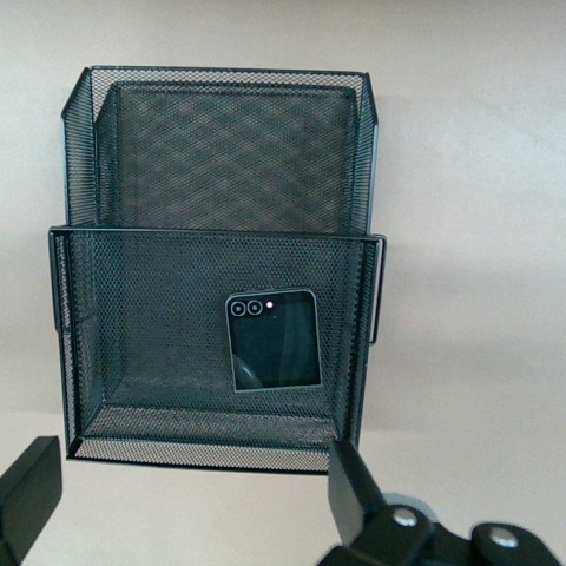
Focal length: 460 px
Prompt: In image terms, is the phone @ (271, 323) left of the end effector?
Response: No.

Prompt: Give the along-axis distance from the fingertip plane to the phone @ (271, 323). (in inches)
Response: ~9.8 inches.

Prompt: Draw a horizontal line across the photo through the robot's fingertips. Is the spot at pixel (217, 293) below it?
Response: No.

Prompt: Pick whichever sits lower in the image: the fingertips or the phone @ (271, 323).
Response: The fingertips.

